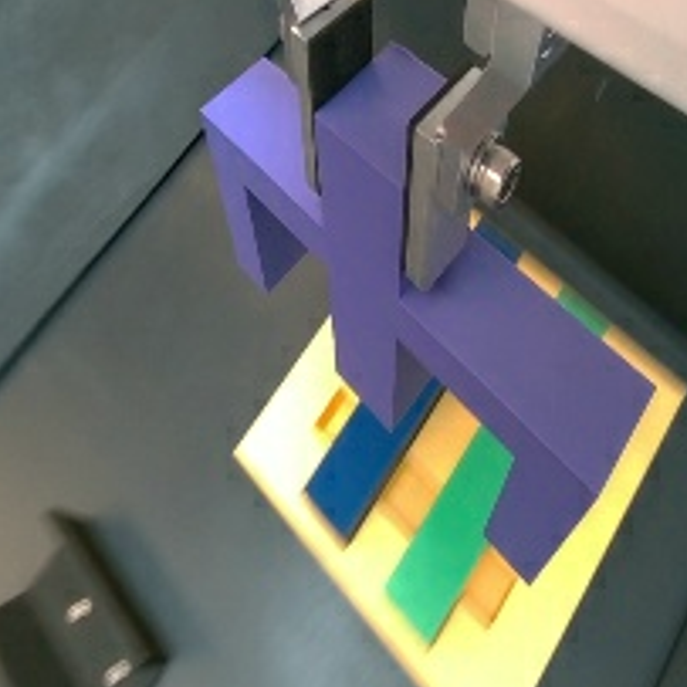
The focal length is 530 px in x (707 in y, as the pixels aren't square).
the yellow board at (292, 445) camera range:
39.3 centimetres.
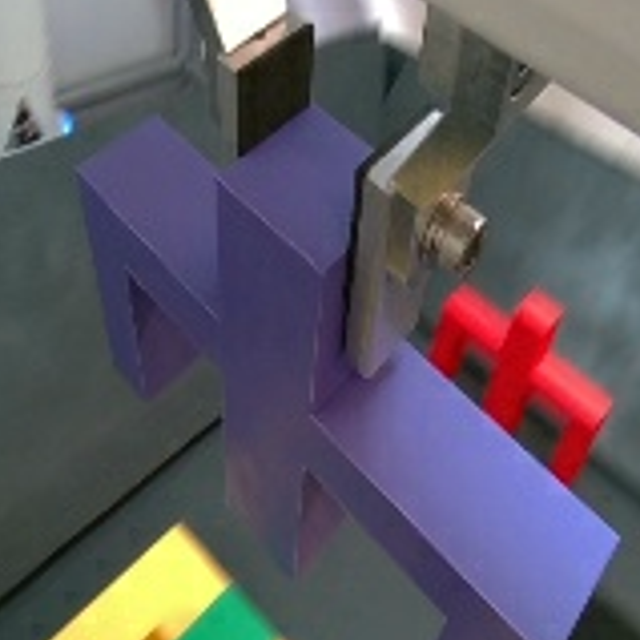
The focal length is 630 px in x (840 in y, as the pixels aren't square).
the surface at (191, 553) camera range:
39.4 centimetres.
